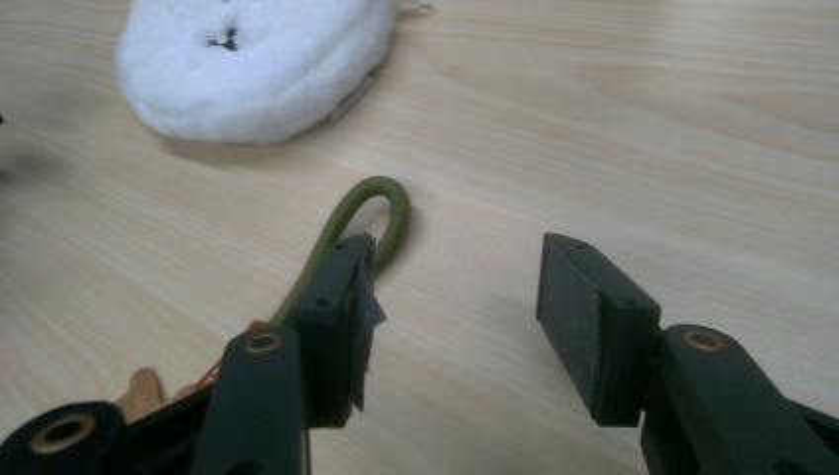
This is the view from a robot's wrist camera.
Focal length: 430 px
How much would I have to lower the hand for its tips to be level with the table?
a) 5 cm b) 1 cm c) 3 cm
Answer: c
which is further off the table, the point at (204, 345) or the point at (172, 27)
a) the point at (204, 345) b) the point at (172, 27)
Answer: b
